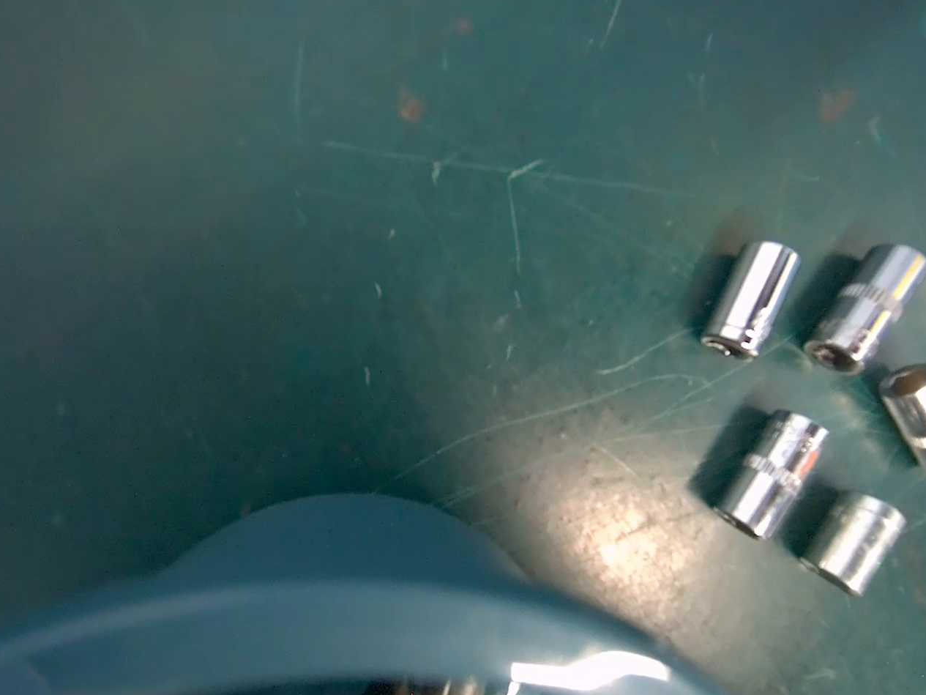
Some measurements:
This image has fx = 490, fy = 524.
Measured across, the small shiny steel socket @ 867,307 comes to 13 millimetres.
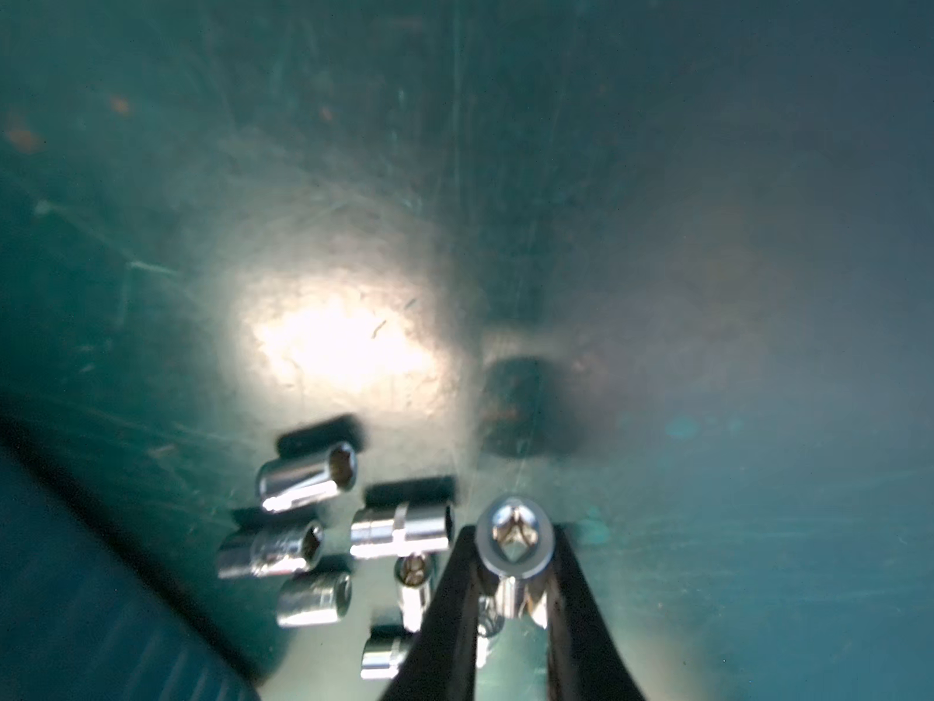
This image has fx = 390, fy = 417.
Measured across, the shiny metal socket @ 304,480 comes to 10 millimetres.
